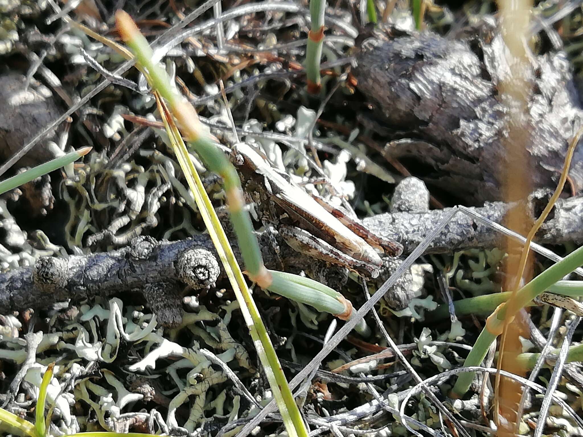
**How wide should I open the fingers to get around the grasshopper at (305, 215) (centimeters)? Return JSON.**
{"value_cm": 0.5}

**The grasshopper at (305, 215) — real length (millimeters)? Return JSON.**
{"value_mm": 29}

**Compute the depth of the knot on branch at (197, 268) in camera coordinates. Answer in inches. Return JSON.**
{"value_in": 2.3}

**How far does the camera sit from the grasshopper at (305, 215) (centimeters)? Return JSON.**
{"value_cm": 5.7}

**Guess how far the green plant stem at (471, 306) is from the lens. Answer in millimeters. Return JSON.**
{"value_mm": 62}

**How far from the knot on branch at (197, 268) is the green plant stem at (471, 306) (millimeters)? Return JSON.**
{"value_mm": 29}

